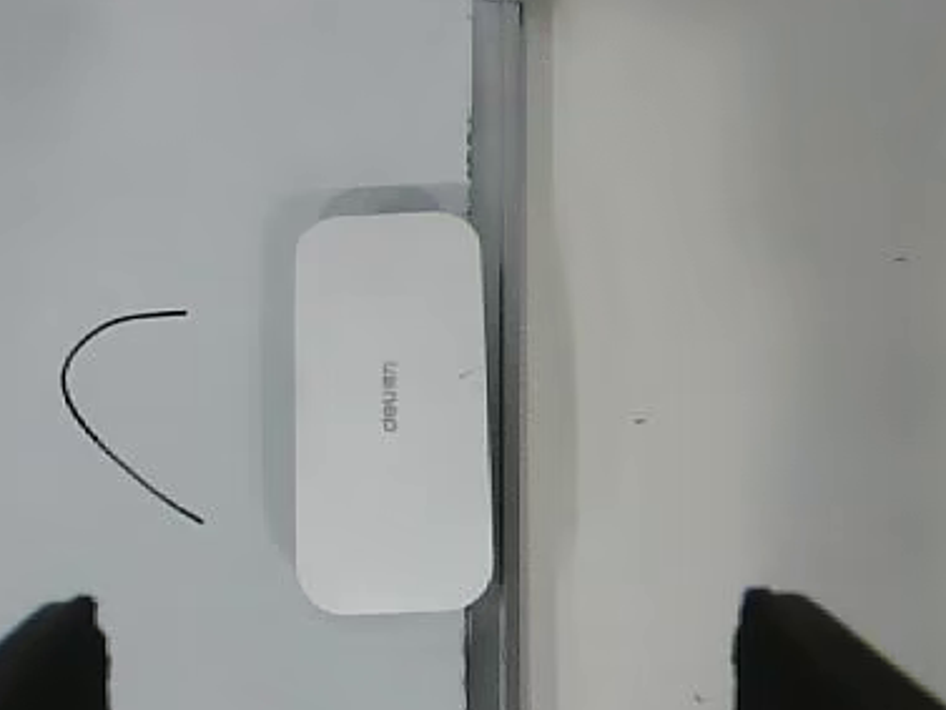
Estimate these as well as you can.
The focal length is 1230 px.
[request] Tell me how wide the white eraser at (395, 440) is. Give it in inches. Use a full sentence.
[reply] The width of the white eraser at (395, 440) is 2.5 in.
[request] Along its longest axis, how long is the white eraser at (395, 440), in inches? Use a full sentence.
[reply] Tip to tip, the white eraser at (395, 440) measures about 5.2 in.
